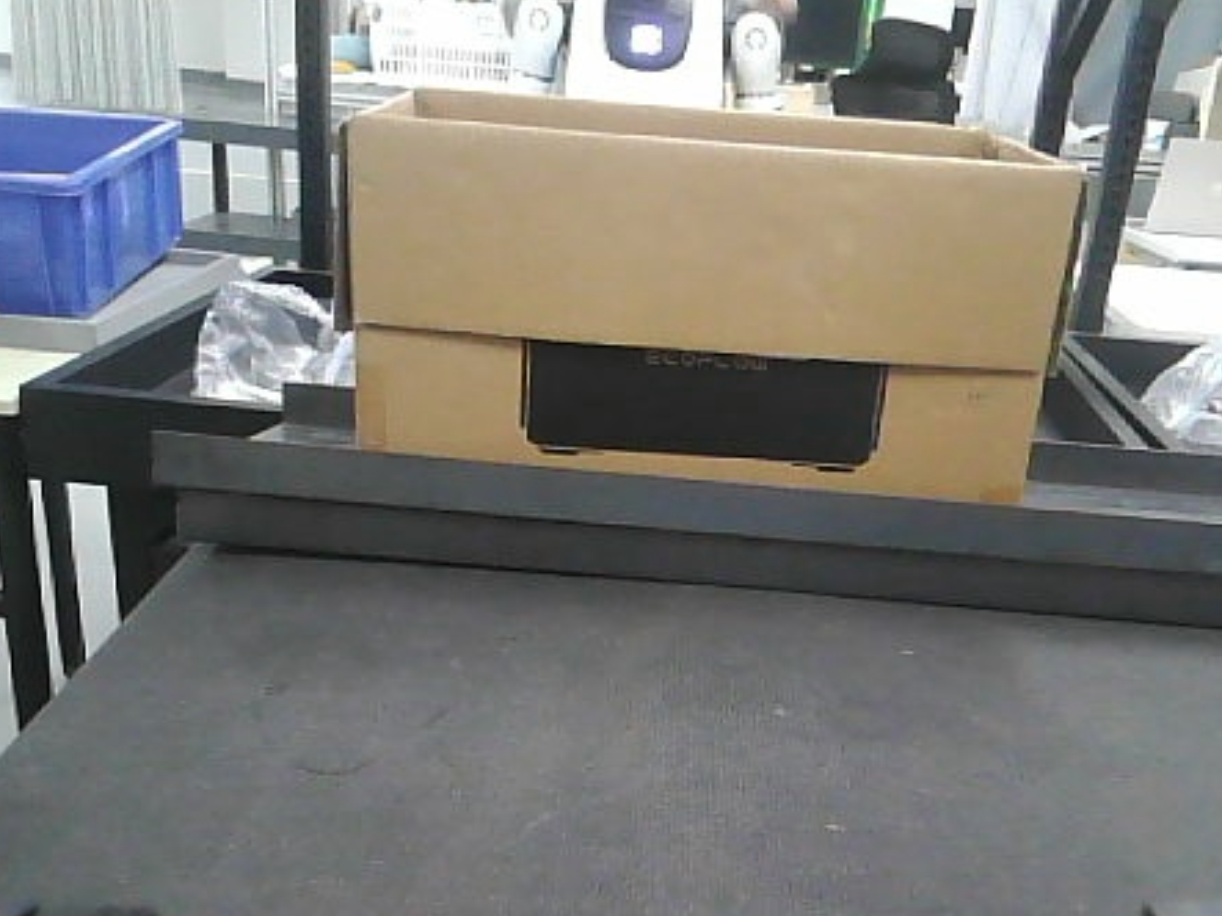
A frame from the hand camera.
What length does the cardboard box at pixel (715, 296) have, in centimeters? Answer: It comes to about 45.4cm.
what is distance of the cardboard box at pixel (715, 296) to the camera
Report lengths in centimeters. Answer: Approximately 87.5cm.
